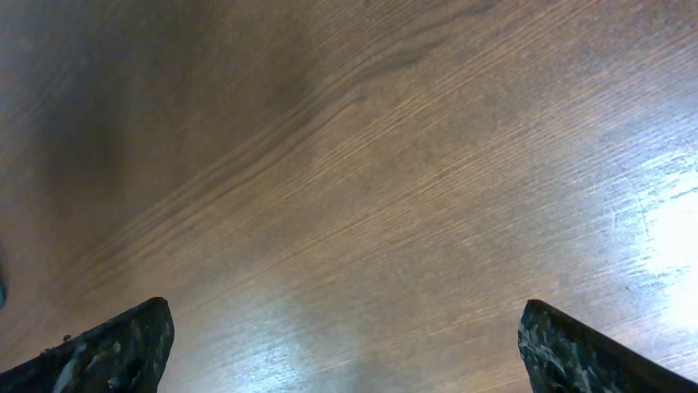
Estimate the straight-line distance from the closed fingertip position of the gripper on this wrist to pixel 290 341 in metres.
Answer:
0.258

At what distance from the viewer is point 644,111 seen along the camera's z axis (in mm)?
199

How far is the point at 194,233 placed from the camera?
0.326m

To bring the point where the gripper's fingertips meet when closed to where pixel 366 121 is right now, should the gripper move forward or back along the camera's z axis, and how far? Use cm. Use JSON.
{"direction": "forward", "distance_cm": 15.4}

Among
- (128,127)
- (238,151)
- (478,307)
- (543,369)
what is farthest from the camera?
(128,127)

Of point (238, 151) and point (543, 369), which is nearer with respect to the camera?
point (543, 369)

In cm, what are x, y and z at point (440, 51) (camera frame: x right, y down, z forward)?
(5.9, -9.0, 22.2)

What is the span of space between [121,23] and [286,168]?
18.3cm

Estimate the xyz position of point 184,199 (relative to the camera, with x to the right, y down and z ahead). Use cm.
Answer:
(-14.5, 0.4, 31.9)

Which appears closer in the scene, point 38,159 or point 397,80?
point 397,80

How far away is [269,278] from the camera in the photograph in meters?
0.314

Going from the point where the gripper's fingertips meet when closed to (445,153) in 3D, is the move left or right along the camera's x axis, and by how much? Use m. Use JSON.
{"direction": "right", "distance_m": 0.067}

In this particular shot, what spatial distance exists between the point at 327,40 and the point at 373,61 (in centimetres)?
3.5

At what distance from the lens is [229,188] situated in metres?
0.300

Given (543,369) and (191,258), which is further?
(191,258)

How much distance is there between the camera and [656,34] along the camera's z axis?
0.188 meters

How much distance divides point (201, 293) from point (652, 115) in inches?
14.77

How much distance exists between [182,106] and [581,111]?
289 millimetres

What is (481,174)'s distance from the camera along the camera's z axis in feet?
0.771

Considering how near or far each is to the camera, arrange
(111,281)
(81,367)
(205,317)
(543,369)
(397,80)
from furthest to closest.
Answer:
(111,281)
(205,317)
(397,80)
(543,369)
(81,367)

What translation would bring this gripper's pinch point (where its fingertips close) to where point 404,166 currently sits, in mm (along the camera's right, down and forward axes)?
(41, -55, 155)

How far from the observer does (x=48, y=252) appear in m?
0.404

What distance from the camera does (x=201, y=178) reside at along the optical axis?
0.307 m

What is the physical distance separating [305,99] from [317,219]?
93 mm

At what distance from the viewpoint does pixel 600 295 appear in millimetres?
234

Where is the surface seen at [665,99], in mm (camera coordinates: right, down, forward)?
(177, -53, 194)

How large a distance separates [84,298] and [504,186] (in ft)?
1.509
